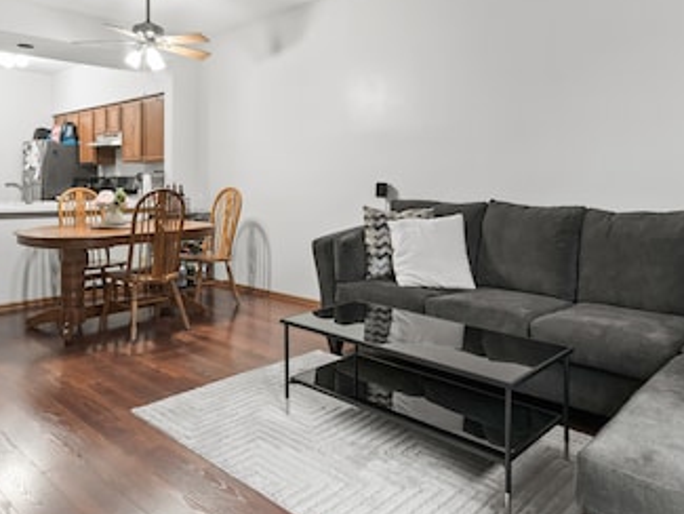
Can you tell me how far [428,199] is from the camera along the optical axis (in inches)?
158

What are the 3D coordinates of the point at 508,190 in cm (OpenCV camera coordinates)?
(103, -43, 365)

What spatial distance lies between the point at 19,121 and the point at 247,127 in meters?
4.10

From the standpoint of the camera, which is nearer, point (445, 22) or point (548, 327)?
point (548, 327)

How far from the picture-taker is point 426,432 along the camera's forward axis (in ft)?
6.64

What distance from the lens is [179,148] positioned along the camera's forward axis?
5600 mm

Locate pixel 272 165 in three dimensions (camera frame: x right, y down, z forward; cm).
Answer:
(-63, -83, 502)

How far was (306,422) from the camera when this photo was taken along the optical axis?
250cm

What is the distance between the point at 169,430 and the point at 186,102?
4.02m

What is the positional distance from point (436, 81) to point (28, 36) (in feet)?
10.9

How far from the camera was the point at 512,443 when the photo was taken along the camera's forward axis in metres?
1.91

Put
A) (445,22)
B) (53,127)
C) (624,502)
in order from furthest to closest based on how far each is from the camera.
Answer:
(53,127)
(445,22)
(624,502)

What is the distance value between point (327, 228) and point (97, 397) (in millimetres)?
2366

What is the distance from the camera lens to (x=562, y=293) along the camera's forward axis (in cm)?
312

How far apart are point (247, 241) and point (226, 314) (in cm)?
113

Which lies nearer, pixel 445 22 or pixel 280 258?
pixel 445 22

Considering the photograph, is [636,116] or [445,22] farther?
[445,22]

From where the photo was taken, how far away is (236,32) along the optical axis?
17.0 feet

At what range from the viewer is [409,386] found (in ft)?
8.01

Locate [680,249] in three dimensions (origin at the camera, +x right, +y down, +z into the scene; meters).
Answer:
(1.56, -0.05, 2.77)

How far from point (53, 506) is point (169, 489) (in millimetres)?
363

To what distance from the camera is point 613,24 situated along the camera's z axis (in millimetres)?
3156

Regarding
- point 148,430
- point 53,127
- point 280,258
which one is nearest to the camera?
point 148,430
